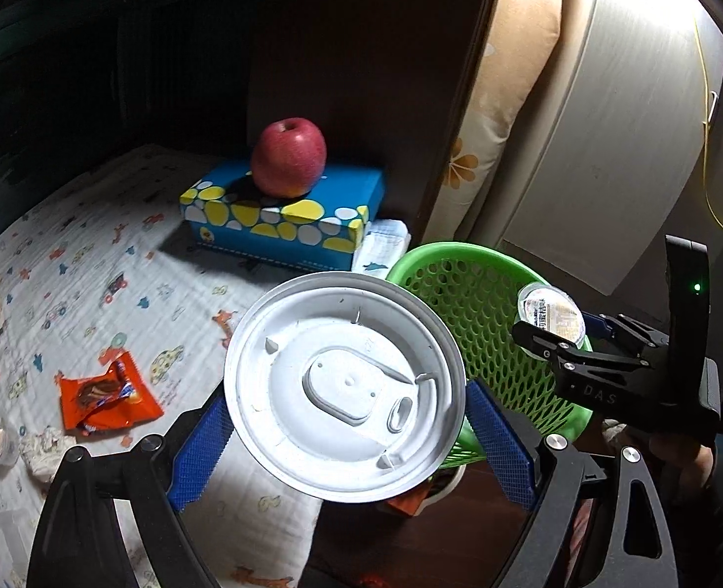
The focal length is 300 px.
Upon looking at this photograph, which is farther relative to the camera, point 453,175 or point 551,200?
point 453,175

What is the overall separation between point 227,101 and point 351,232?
48.6 centimetres

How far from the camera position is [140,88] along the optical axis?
48.3 cm

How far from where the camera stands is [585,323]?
8.20 inches

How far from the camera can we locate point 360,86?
1.069 ft

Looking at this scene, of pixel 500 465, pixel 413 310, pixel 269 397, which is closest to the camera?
pixel 500 465

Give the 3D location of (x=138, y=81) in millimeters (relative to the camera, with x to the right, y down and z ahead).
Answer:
(-554, -542, 463)

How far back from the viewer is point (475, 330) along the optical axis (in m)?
0.447

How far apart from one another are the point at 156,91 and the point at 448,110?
711mm

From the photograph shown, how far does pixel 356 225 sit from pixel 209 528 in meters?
0.303

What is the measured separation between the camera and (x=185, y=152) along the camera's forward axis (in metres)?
0.569

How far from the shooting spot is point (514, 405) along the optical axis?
1.260ft

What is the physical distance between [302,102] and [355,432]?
415 millimetres

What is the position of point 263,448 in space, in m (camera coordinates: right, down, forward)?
(-0.034, 0.054, 0.093)

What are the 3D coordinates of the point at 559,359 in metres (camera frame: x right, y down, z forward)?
(0.120, 0.039, 0.152)

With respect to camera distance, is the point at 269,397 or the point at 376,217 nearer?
the point at 269,397

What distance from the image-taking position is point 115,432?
0.190m

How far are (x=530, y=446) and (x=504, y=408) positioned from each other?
0.80 inches

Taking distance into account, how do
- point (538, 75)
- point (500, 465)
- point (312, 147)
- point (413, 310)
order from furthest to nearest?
1. point (538, 75)
2. point (312, 147)
3. point (413, 310)
4. point (500, 465)

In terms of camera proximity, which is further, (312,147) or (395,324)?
(312,147)

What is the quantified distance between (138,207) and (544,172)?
77.5cm

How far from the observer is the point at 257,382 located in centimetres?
10.9

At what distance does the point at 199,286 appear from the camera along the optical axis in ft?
1.062
